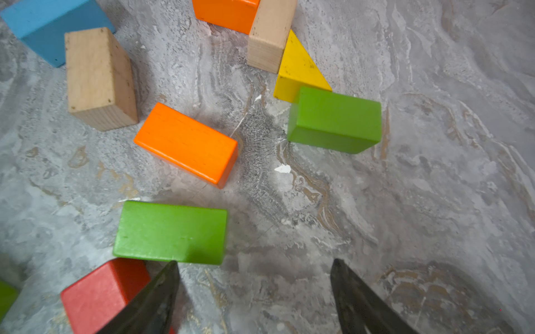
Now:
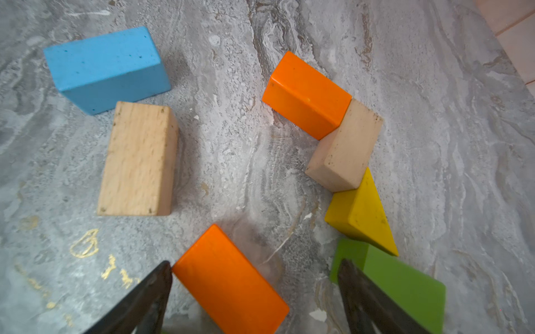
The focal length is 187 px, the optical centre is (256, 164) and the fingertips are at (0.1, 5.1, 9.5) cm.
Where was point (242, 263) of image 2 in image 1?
[189, 121]
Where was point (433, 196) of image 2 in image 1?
[377, 54]
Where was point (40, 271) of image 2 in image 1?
[50, 183]
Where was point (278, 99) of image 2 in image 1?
[207, 6]
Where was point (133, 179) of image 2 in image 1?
[90, 82]
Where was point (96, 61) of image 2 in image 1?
[40, 9]
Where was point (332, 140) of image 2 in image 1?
[254, 16]
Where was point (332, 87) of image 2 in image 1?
out of view
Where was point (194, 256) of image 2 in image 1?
[148, 126]
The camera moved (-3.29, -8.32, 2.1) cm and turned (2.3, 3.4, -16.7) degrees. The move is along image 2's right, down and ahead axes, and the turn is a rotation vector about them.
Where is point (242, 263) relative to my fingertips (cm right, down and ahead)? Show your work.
In image 1: (189, 121)
Lens distortion: small
With the camera's turn undone = (189, 121) rotated by (-2.3, -3.4, 16.7) degrees = (192, 109)
Disparity in y = 109 − 263 = -154 px
Pixels from centre = 109 − 164 = -55 px
Depth = (focal length × move down − pixels from centre × move ahead) / disparity = (187 × (-8.32) − (-55) × 2.1) / (-154) = (-1555.84 − (-115.5)) / (-154) = -1440.34 / (-154) = 9.4 cm
Right of the camera ≈ -0.7 cm
Down from the camera ≈ 4.6 cm
Offset = (right, down, depth) − fingertips = (-0.7, 4.6, 9.4) − (0.1, 5.1, 9.5) = (-0.8, -0.5, -0.1) cm
Is that point where the fingertips would close? yes
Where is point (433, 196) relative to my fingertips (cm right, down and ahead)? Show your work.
In image 1: (377, 54)
Lens distortion: small, but non-square pixels can throw off triangulation
Depth ≈ 17.2 cm
Right of the camera ≈ 16.4 cm
Down from the camera ≈ 2.7 cm
Offset = (right, down, depth) − fingertips = (16.4, 2.7, 17.2) − (0.1, 5.1, 9.5) = (16.3, -2.4, 7.7) cm
Is that point where the fingertips would close? no
